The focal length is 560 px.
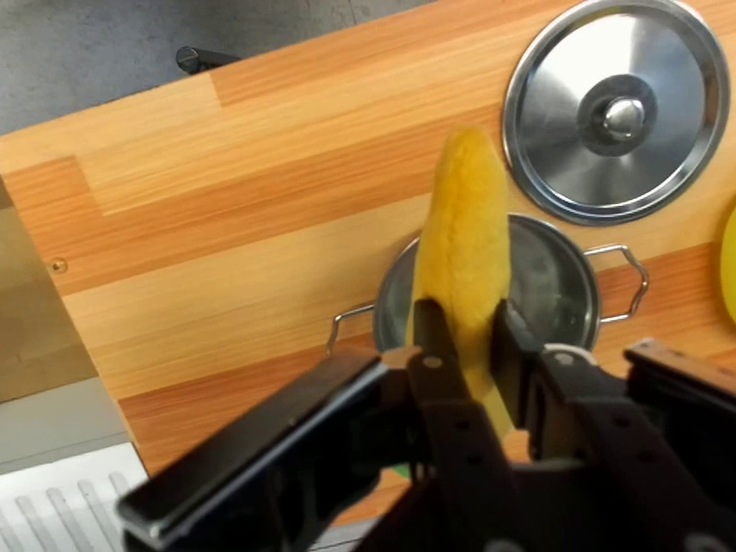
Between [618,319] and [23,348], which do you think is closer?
[618,319]

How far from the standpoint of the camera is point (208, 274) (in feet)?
0.893

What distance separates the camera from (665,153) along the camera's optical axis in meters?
0.253

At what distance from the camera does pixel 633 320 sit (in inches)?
11.09

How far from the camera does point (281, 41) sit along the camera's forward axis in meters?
0.769

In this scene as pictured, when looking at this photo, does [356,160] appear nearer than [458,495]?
No

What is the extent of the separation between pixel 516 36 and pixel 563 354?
162mm

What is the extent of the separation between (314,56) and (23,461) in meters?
0.271

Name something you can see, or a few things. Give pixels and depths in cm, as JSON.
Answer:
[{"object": "carrot toy", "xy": [466, 207], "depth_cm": 17.2}, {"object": "metal pot", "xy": [553, 284], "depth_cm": 25.6}, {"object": "wooden counter", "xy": [209, 252], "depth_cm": 26.9}]

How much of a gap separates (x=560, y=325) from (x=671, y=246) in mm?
69

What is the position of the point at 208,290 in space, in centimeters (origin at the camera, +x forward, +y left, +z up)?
(27.5, 7.8, -0.7)

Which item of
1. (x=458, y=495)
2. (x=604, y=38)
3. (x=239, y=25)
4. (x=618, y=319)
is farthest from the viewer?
(x=239, y=25)

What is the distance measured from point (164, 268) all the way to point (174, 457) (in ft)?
0.350

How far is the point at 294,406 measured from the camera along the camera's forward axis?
0.348ft

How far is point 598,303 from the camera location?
0.246m

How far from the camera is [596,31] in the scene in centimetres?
23.7

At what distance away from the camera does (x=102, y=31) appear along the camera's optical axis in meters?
0.762

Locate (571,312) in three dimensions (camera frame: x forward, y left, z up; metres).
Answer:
(0.256, -0.093, -0.017)
